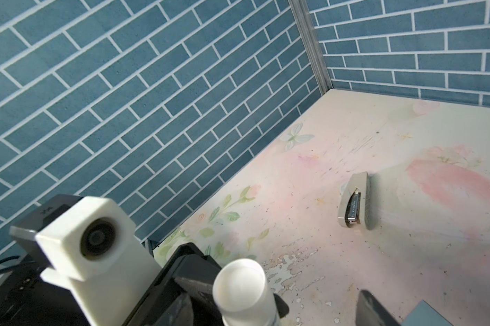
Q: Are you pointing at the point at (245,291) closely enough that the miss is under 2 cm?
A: Yes
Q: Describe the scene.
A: A pale surface with a faded pink and green floral pattern sits against walls covered in blue brick-pattern tiles. A small grey stapler lies on it, and black and white gripper parts, including a small camera, show at the lower left. A white cylindrical object is near the bottom edge, with a blue corner of something to its right.
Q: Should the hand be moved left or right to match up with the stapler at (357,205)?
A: From the hand's current position, the stapler at (357,205) is to the right.
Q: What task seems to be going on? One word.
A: Grasping
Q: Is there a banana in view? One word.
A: No
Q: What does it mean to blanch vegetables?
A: Boil briefly, then chill in ice water
